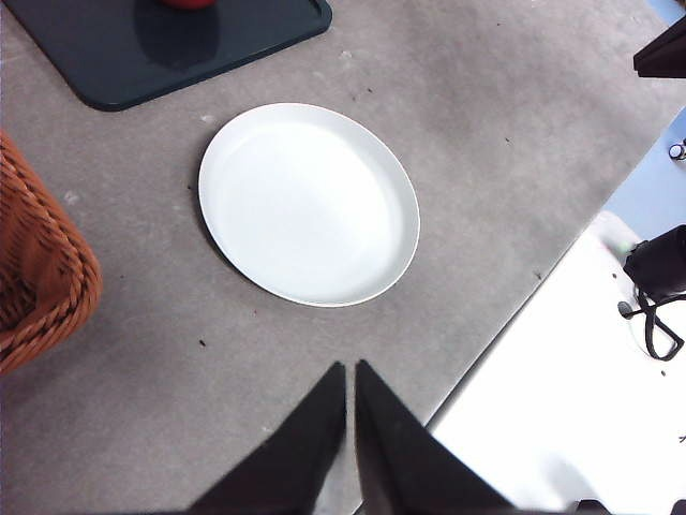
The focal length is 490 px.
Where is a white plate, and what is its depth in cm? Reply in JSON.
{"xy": [308, 203], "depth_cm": 41.0}
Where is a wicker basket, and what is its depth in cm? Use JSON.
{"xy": [50, 279], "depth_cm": 28.0}
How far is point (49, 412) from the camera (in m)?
0.289
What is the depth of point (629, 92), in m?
0.682
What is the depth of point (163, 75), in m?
0.405
